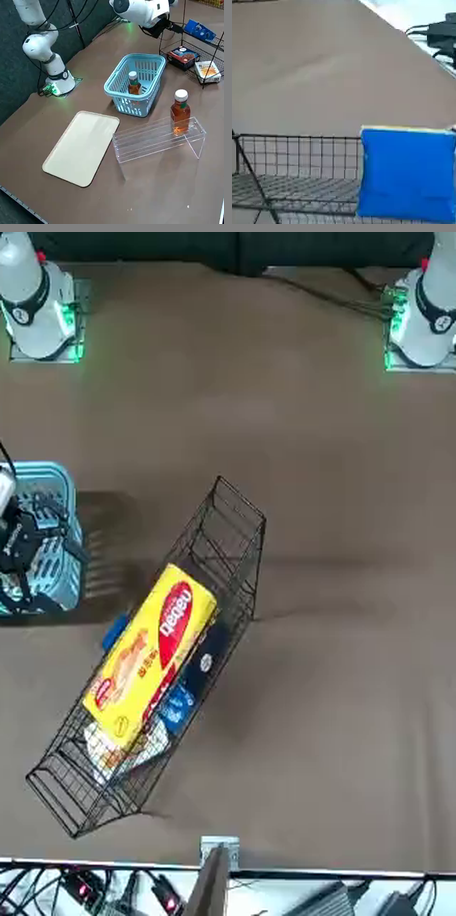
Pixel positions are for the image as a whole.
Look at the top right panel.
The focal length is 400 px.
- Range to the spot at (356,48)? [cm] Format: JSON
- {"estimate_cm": 91.3}
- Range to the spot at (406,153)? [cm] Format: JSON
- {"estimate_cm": 22.5}
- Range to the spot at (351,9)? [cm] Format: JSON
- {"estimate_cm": 108.1}
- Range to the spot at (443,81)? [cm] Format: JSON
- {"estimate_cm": 75.9}
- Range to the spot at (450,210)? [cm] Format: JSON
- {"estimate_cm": 21.5}
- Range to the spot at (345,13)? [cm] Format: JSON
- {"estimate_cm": 106.4}
